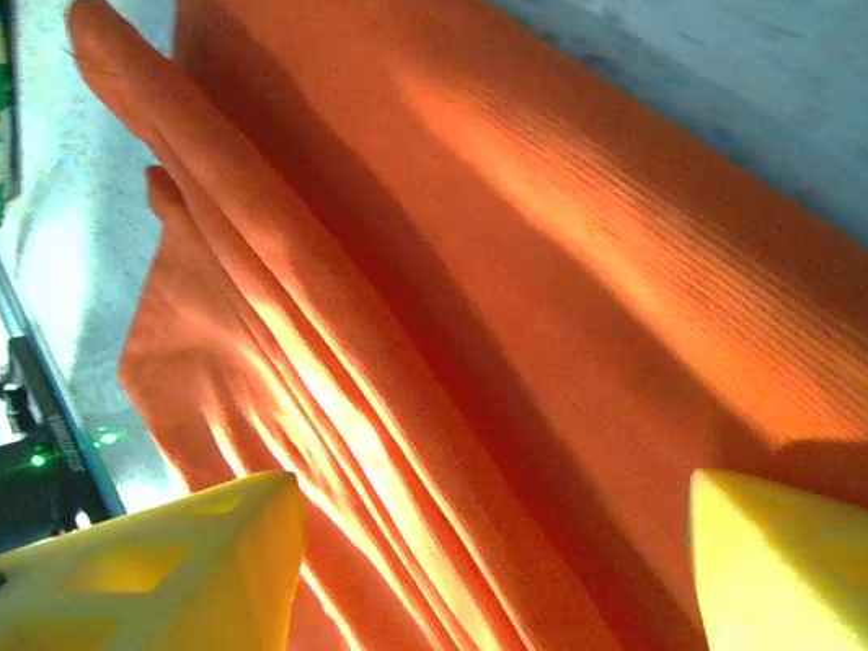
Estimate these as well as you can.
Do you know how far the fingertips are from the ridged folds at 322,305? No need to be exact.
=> The fingertips are 6 cm from the ridged folds at 322,305.
